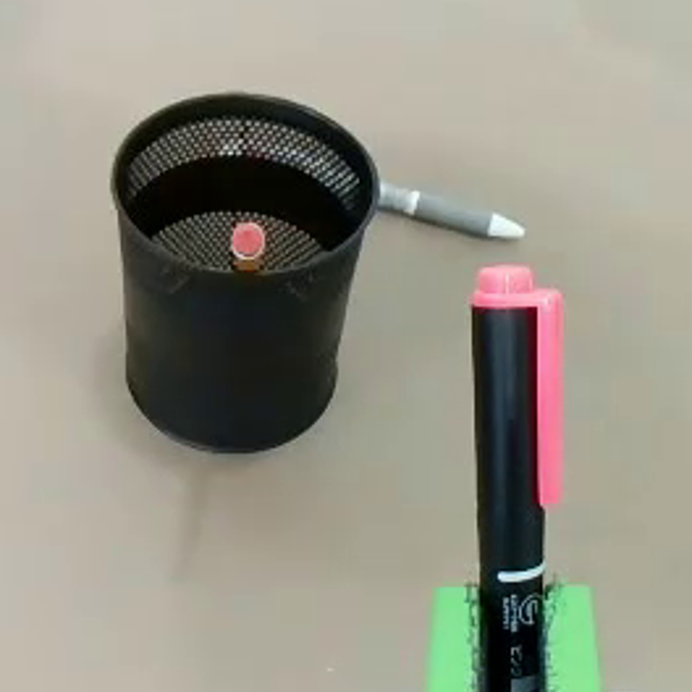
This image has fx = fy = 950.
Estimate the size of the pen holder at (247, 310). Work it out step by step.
Physical size ≈ 12.1 cm
Edges: (164, 431), (292, 104)
Apparent size = √((292 - 164)² + (431 - 104)²) = 351 px
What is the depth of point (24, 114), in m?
0.40
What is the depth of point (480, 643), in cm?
13.2
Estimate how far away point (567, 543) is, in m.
0.35
